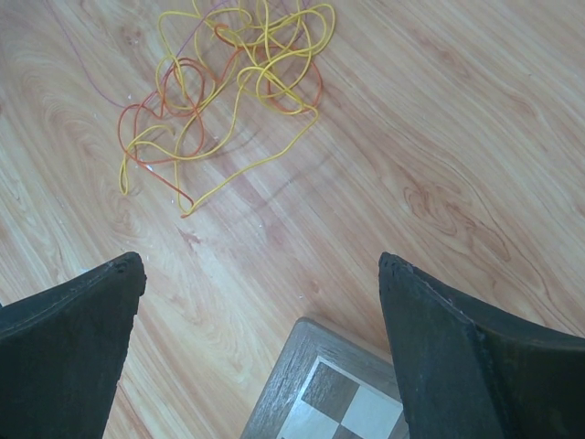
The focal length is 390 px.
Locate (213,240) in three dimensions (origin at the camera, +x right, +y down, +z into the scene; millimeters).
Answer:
(-66, 18, 322)

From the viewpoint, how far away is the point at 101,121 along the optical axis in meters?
0.35

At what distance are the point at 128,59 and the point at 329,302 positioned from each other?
281mm

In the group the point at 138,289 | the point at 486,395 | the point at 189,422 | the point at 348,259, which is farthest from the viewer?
the point at 189,422

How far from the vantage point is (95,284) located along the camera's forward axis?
108mm

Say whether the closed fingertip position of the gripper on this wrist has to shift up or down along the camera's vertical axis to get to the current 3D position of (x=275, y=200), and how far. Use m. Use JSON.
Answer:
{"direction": "up", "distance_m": 0.032}

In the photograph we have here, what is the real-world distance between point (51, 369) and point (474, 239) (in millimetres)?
262

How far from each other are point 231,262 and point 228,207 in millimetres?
45

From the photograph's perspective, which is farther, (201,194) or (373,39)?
(201,194)

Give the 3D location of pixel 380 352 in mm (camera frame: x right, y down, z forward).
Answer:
(61, 92, 276)

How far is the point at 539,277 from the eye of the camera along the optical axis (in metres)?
0.27

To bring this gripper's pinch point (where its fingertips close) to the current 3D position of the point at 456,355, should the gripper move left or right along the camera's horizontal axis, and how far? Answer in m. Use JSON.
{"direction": "right", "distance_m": 0.049}

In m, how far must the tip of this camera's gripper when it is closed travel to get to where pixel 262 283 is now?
0.17

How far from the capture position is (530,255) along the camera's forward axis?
0.27m

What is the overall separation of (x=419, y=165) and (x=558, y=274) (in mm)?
114

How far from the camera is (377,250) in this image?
29.0 cm

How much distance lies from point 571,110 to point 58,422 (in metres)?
0.32

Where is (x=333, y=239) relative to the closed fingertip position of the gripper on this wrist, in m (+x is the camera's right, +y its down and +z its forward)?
(0.044, -0.002, 0.150)

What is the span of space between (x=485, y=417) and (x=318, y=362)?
0.684ft

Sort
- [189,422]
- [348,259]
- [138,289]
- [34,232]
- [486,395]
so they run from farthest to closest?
[34,232] → [189,422] → [348,259] → [138,289] → [486,395]

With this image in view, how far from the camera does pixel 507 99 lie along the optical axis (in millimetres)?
275

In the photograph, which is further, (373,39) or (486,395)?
(373,39)

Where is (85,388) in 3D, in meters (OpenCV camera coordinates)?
(-0.056, 0.045, 0.102)

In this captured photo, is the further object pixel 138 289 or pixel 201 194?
pixel 201 194

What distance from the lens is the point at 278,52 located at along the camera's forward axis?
31.7 cm

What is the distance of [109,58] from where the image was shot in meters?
0.36

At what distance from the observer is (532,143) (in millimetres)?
270
